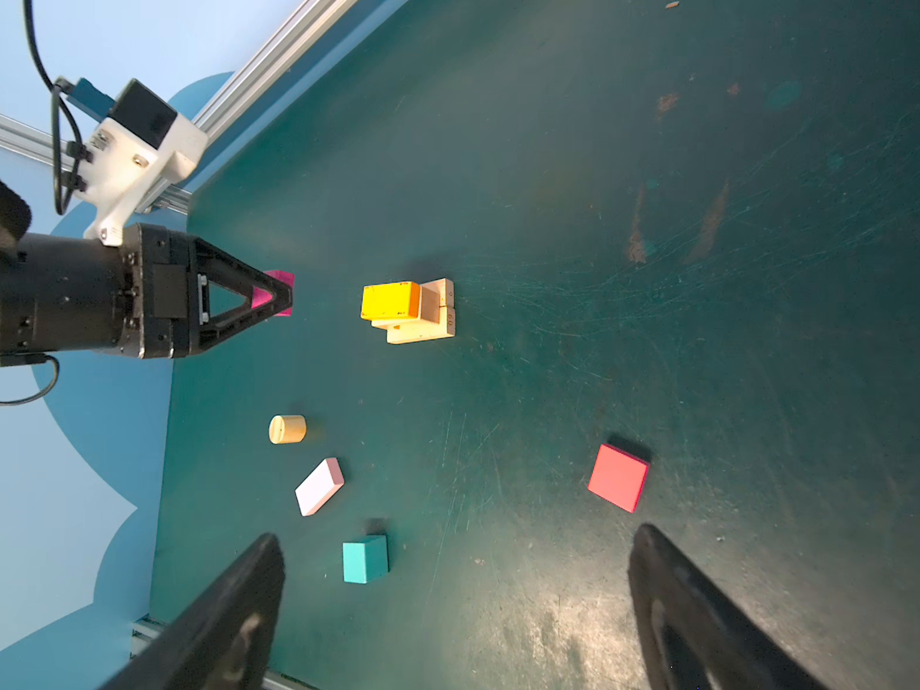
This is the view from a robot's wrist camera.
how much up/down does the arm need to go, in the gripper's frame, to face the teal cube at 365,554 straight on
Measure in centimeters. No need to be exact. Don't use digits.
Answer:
down: twenty-four centimetres
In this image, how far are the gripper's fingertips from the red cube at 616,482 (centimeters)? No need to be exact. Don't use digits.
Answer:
twenty-one centimetres
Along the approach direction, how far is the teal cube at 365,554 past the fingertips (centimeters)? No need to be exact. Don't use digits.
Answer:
seventeen centimetres
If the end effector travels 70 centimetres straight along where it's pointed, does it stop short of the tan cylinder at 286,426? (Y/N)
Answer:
N
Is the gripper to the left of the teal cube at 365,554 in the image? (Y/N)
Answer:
N
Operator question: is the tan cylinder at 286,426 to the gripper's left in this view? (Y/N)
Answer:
Y
